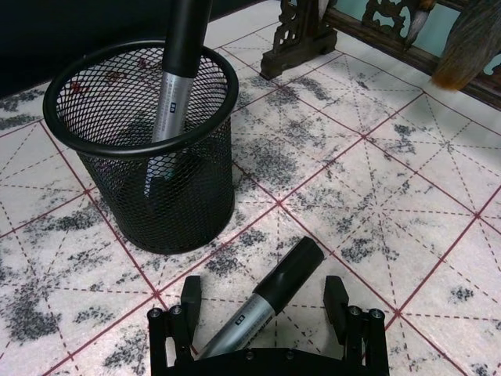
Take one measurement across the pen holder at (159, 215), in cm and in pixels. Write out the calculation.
Actual size ≈ 12.1 cm
Edges: (135, 244), (142, 41)
Size in pixels = √((142 - 135)² + (244 - 41)²) = 203 px
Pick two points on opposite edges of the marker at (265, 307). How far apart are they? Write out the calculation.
Actual size ≈ 1.6 cm
Edges: (251, 295), (274, 316)
Size in pixels = √((274 - 251)² + (316 - 295)²) = 31 px
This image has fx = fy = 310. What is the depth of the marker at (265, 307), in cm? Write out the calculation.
Depth = focal length · actual size / size in pixels = 310 · 1.6 / 31 = 16.0 cm
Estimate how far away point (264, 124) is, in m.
0.27
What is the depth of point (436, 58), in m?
0.23
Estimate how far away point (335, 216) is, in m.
0.21
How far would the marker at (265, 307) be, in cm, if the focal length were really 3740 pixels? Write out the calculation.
Depth = focal length · actual size / size in pixels = 3740 · 1.6 / 31 = 193.0 cm
